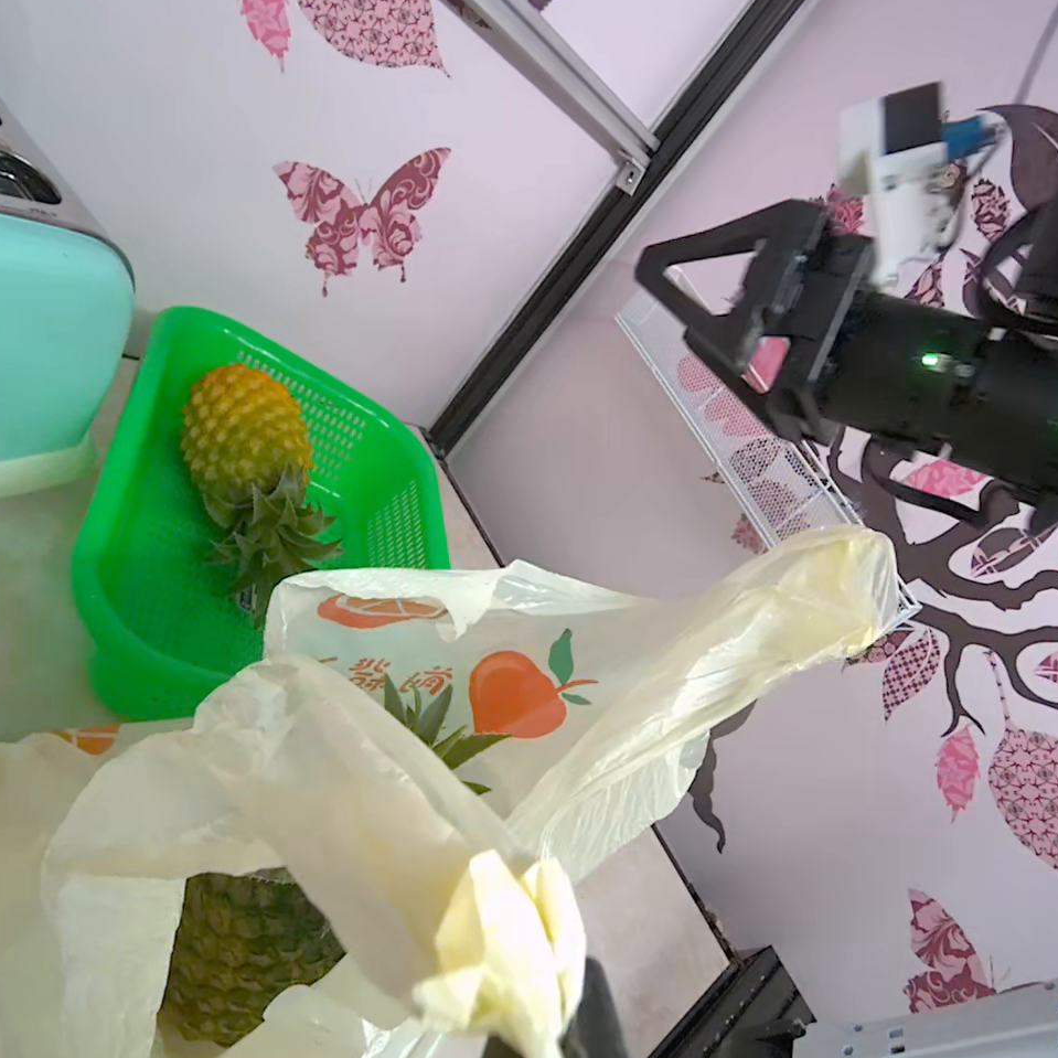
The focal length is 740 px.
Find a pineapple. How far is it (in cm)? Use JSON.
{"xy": [244, 426], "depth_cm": 58.4}
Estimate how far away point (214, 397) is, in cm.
59.4
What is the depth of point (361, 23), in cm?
61.5
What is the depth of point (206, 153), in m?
0.628
